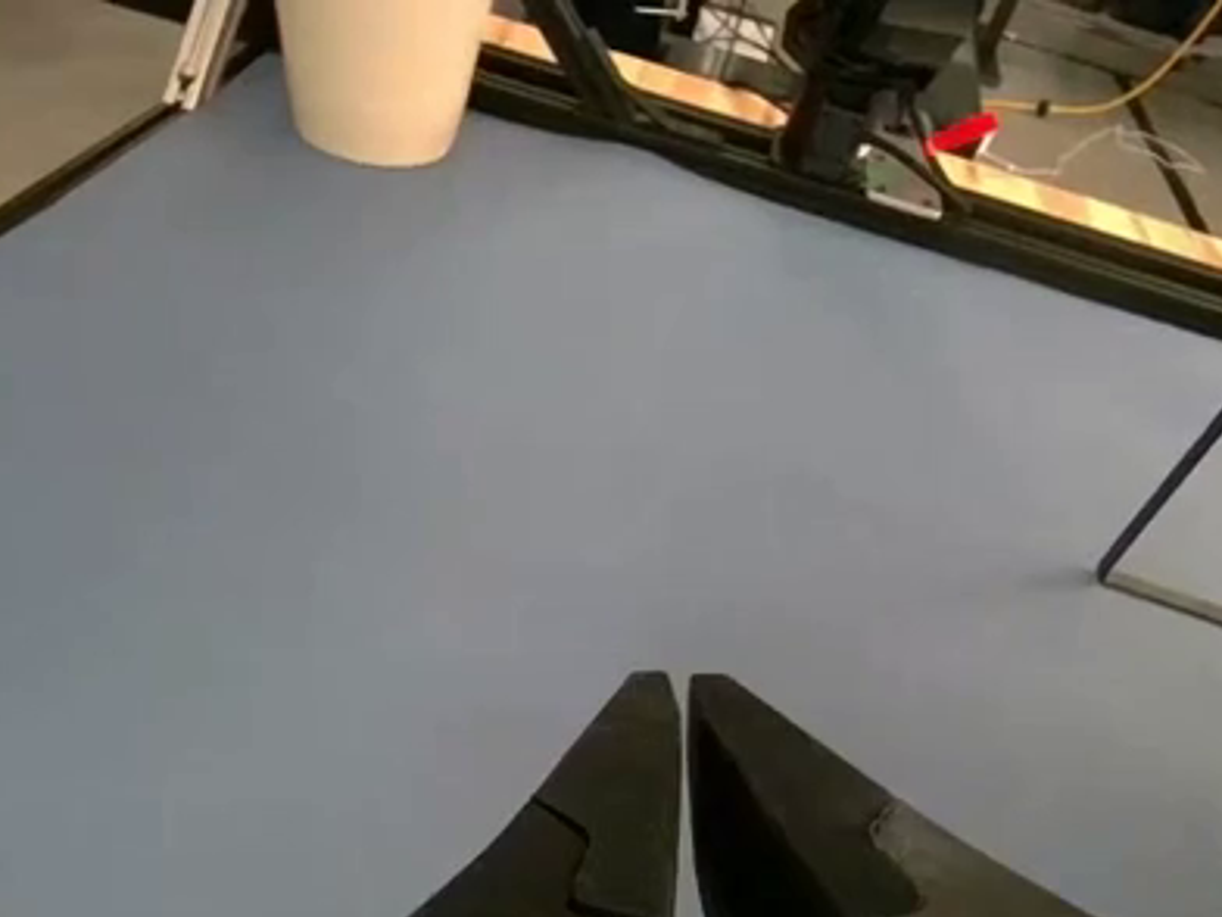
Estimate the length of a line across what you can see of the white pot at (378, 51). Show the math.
Real span ≈ 9.9 cm
Edge pixels: (288, 82), (469, 82)
Apparent span = 469 - 288 = 181 px
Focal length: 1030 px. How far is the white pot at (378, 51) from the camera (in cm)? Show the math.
Distance = focal length * real span / apparent span = 1030 * 9.9 / 181 = 56.3 cm
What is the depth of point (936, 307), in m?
0.607
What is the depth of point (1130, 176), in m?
3.364
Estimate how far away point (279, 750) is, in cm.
30.8
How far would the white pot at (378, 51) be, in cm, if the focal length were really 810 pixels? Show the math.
Distance = focal length * real span / apparent span = 810 * 9.9 / 181 = 44.3 cm
